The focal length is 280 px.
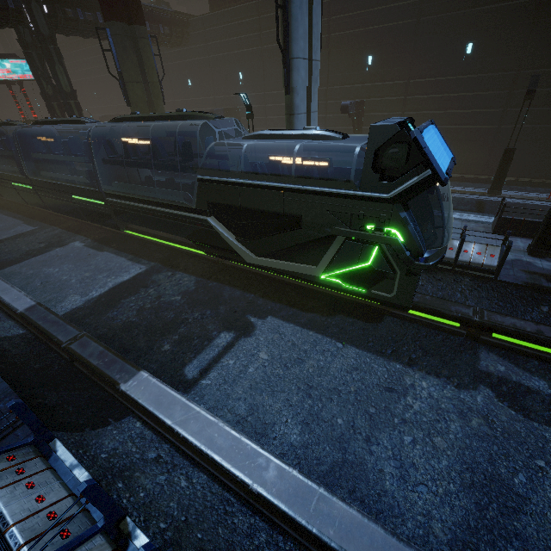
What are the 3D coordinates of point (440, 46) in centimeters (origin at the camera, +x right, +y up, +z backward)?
(1047, 1457, -1750)

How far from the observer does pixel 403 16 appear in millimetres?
17594

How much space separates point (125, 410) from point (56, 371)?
2811 mm

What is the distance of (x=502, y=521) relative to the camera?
15.7 feet

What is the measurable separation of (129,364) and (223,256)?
5.53 metres

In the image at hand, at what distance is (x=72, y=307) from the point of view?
10.8 meters

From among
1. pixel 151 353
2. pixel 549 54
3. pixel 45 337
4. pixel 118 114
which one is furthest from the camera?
pixel 118 114

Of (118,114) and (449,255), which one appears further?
(118,114)

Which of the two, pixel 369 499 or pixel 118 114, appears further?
pixel 118 114

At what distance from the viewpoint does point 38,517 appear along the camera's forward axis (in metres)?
3.84

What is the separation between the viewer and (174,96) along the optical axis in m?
30.3

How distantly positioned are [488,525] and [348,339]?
4.68 meters

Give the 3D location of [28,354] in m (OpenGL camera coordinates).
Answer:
(-7.61, -2.43, -8.50)

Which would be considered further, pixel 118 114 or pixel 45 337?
pixel 118 114

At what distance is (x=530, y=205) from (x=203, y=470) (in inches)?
731

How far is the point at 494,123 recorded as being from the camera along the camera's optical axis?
17781 millimetres

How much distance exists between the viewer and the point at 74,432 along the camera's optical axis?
5922 millimetres

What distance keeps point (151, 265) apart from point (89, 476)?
32.2 ft

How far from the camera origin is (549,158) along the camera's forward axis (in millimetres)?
17359

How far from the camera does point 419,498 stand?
202 inches

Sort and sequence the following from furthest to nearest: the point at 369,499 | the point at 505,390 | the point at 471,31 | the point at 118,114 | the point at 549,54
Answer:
1. the point at 118,114
2. the point at 471,31
3. the point at 549,54
4. the point at 505,390
5. the point at 369,499

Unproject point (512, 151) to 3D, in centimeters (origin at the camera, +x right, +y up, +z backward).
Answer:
(1244, 652, -1445)

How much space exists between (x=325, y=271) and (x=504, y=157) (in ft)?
44.5
